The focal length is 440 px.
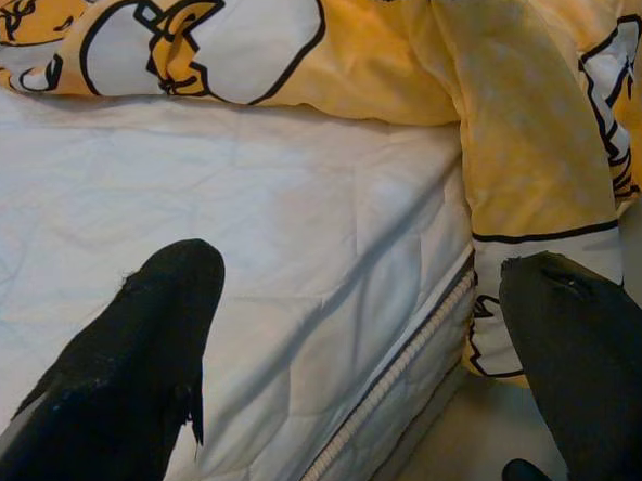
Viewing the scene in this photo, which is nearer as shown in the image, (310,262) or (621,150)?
(310,262)

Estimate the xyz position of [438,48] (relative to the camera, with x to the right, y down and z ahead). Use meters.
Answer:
(0.080, -0.131, 0.298)

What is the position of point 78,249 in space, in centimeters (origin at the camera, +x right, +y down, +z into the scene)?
(-17.4, 0.7, 32.0)

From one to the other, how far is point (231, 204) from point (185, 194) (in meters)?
0.039

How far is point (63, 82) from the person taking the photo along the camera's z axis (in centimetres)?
38.7

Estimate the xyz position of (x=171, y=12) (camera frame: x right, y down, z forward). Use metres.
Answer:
(-0.117, -0.180, 0.347)

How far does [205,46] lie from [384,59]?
0.141 meters

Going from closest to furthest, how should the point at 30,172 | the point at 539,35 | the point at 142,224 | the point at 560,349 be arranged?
the point at 560,349 < the point at 539,35 < the point at 142,224 < the point at 30,172

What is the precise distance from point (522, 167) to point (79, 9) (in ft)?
1.596

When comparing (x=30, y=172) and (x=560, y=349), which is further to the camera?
(x=30, y=172)

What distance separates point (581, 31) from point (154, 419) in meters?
0.470

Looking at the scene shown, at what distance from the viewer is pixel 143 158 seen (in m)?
0.364

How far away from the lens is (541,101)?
0.956 feet

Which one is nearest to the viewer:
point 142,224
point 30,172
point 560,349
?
point 560,349

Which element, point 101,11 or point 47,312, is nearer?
point 47,312

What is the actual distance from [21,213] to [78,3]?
28.1 centimetres

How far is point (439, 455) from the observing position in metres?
0.806

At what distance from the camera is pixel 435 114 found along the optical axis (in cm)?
34.1

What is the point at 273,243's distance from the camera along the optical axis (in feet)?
1.005

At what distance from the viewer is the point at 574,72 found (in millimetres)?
323

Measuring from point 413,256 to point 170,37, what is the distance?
25.6 cm

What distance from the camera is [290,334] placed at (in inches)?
10.88

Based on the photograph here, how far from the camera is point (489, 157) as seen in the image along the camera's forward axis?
12.00 inches
